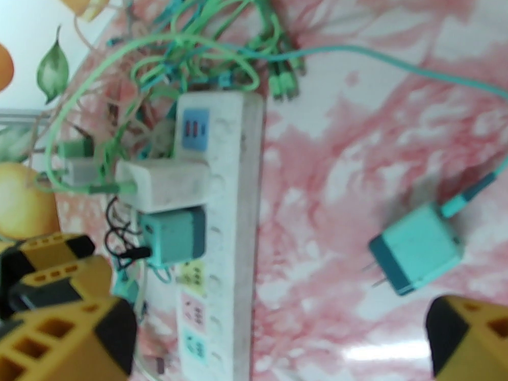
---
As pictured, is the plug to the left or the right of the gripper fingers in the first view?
right
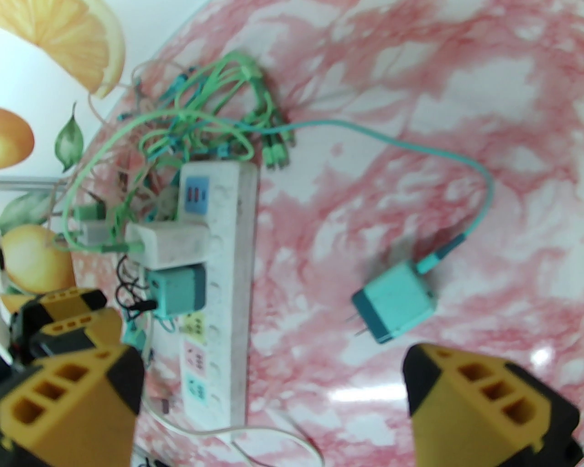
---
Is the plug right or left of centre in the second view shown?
right
